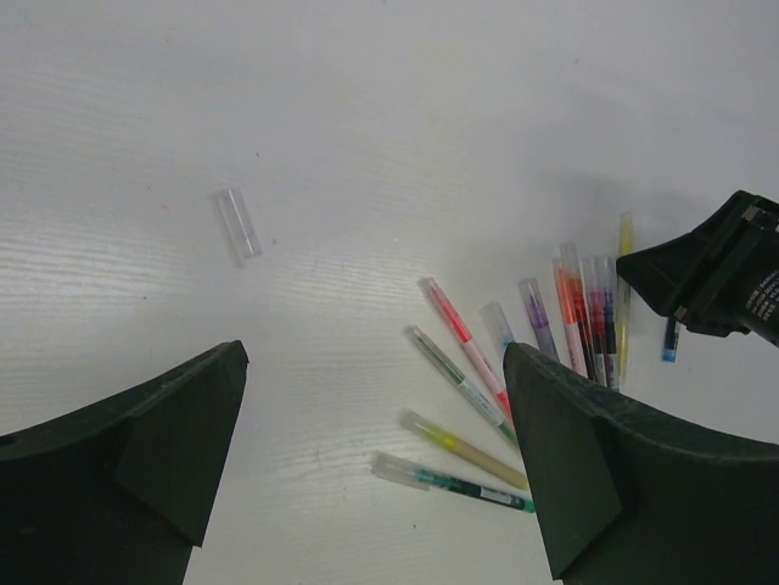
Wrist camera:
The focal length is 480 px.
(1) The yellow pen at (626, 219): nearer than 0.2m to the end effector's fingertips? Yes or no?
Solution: no
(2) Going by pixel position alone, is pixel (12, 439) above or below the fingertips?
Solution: below
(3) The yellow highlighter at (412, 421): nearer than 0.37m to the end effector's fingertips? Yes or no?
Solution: yes
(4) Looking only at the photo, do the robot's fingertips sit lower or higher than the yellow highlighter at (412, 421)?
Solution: higher
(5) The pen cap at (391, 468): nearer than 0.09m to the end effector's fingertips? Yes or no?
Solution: no
